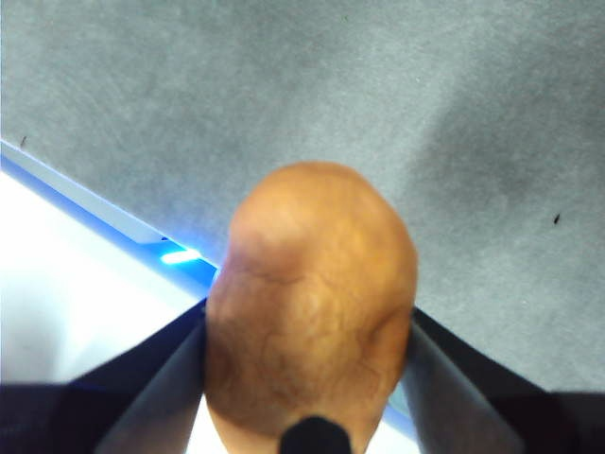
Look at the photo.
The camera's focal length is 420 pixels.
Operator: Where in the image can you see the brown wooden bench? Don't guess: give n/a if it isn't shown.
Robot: n/a
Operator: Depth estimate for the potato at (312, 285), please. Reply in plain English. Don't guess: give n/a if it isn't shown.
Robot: The potato at (312, 285) is at a depth of 9.4 cm.
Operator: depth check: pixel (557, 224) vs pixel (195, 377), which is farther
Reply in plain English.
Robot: Checking pixel (557, 224) against pixel (195, 377), the farther from the camera turns out to be pixel (557, 224).
